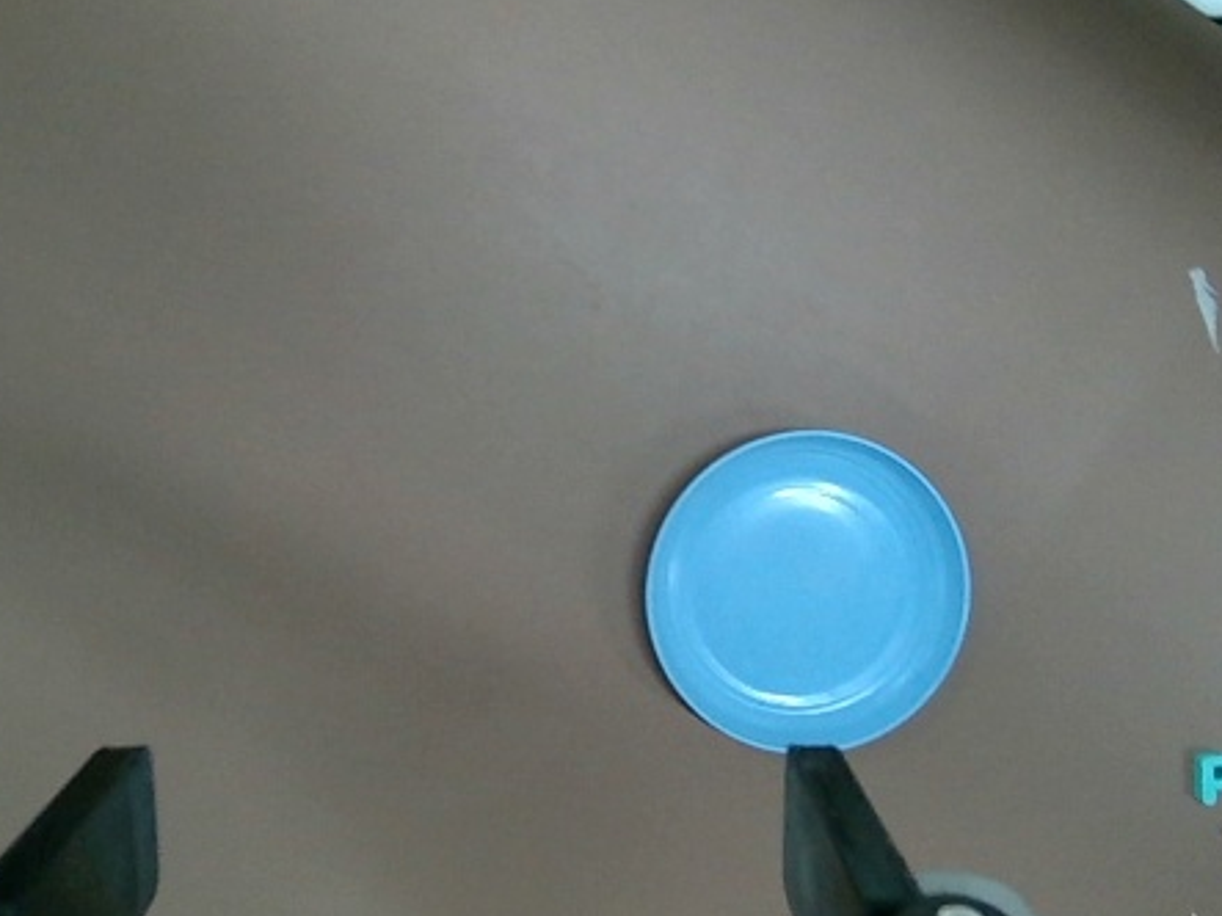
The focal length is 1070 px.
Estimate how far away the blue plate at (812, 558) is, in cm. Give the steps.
Real size ≈ 19.7 cm
Edges: (646, 590), (969, 590)
Size in the image = 969 - 646 = 323 px
Depth = focal length × real size / size in the image = 1070 × 19.7 / 323 = 65.3 cm
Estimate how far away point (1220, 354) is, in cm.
67.2
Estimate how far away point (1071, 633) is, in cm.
67.5
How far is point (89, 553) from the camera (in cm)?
65.2
